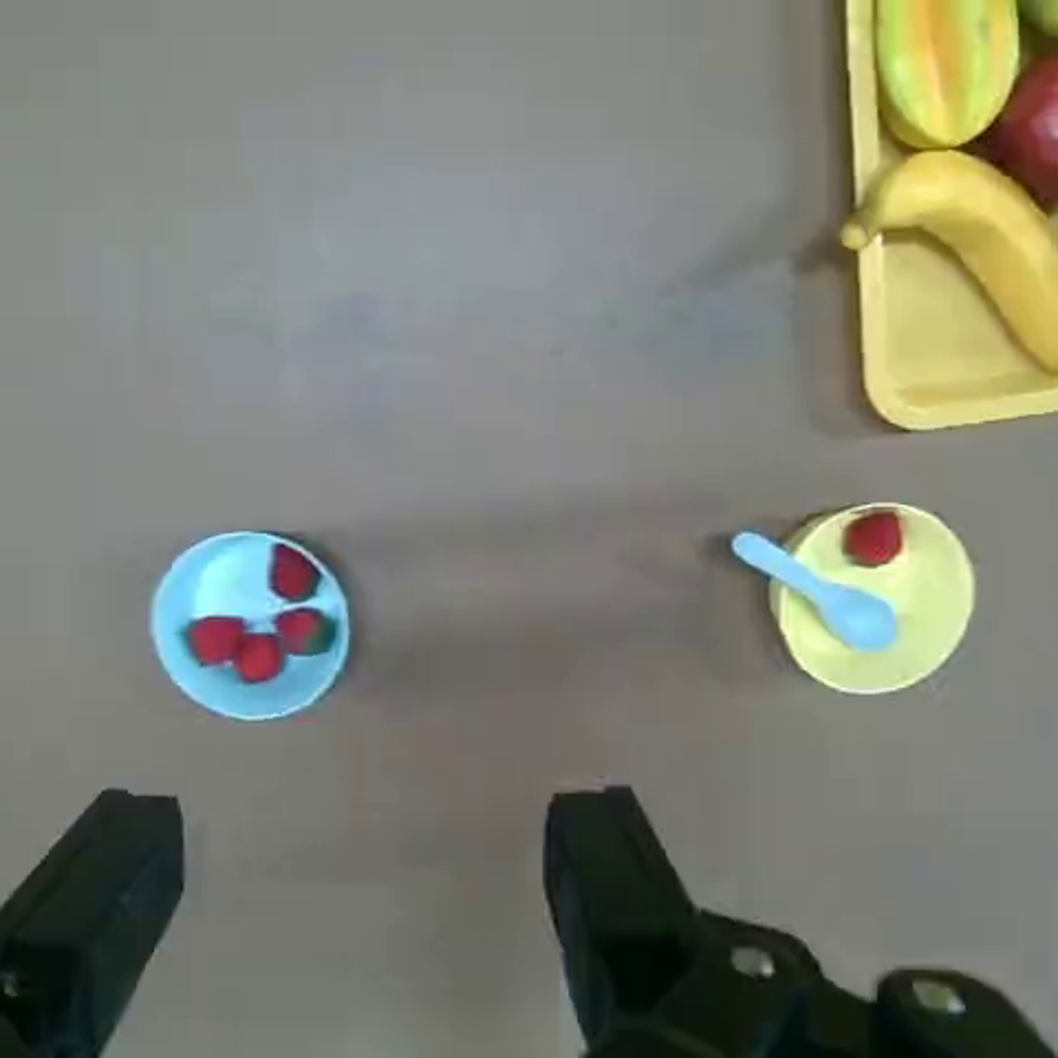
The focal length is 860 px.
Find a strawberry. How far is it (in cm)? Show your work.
Pixel: (873, 538)
Endpoints: (845, 538), (902, 538)
Size in the image = 902 − 845 = 57 px
Physical size ≈ 3.3 cm
Depth = focal length × physical size / size in the image = 860 × 3.3 / 57 = 49.8 cm
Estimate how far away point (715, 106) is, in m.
0.51
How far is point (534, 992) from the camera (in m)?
0.62
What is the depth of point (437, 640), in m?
0.57
